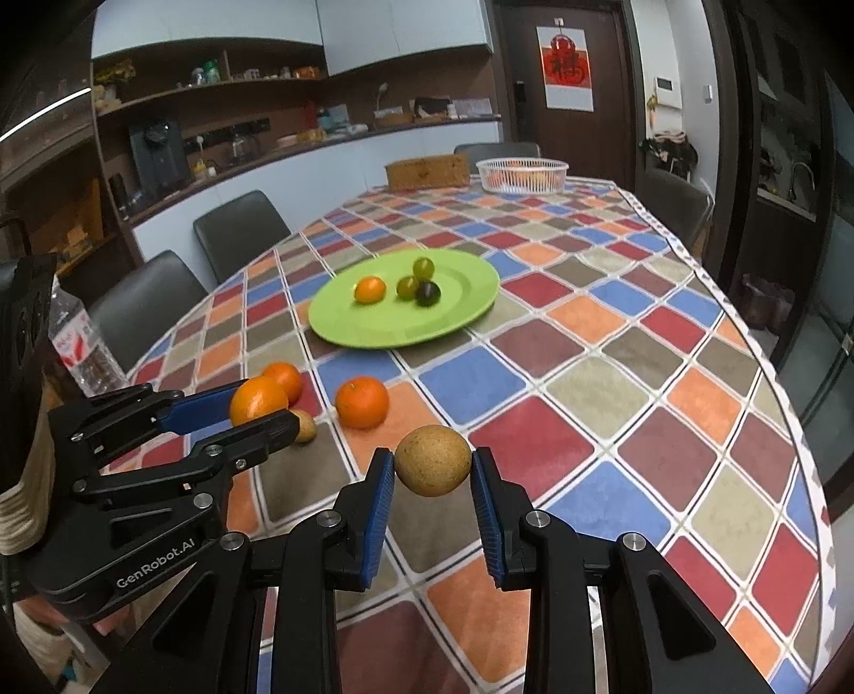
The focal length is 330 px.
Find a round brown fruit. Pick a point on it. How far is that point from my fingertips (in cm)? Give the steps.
Where the fingertips would meet: at (434, 458), depth ≈ 12.9 cm
Round brown fruit: at (433, 467), depth ≈ 10.7 cm
Ahead = object depth - fingertip depth = 10.7 - 12.9 = -2.2 cm
Right of the fingertips ≈ -0.1 cm
Down from the fingertips ≈ -0.3 cm
Total distance = √(ahead² + right² + down²) = √((-2.2)² + (-0.1)² + (-0.3)²) = 2.2 cm
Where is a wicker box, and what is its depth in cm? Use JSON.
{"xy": [427, 171], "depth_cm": 86.1}
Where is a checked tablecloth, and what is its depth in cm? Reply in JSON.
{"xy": [614, 374], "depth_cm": 24.5}
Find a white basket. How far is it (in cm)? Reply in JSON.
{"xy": [522, 175], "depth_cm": 69.3}
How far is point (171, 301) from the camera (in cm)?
69.7
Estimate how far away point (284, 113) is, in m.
1.50
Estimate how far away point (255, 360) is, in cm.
33.2
